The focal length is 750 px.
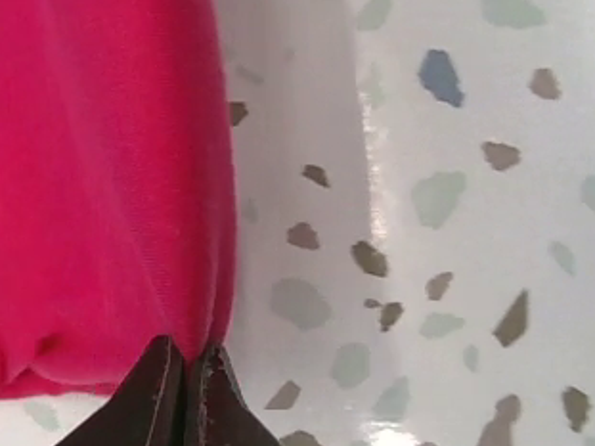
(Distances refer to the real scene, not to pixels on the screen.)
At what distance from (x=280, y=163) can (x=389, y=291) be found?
0.180 feet

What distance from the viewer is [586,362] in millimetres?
230

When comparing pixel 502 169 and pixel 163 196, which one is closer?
pixel 163 196

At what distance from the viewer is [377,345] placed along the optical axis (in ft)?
0.798

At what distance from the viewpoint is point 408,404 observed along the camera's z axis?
24.1cm

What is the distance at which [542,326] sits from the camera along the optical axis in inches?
9.16

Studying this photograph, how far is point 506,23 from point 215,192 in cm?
11.7

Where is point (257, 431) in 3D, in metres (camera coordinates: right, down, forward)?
(-0.005, 0.027, 0.097)

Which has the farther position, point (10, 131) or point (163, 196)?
point (10, 131)

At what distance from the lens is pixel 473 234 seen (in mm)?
237

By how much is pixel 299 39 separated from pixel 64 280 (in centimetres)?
11.2

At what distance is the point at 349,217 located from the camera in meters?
0.245

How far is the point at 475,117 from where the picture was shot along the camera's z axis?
0.236m

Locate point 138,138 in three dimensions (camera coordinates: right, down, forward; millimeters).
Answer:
(-38, -20, 176)

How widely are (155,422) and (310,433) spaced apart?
0.521 ft

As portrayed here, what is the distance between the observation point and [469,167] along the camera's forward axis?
0.237m

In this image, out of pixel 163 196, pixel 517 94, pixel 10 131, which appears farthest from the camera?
pixel 10 131

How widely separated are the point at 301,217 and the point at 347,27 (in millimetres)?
63

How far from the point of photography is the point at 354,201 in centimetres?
24.4

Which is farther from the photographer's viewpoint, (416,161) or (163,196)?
(416,161)

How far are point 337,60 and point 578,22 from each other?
0.073m

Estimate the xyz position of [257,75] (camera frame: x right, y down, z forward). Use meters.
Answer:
(-0.014, -0.049, 0.251)

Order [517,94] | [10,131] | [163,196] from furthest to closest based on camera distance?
[10,131], [517,94], [163,196]
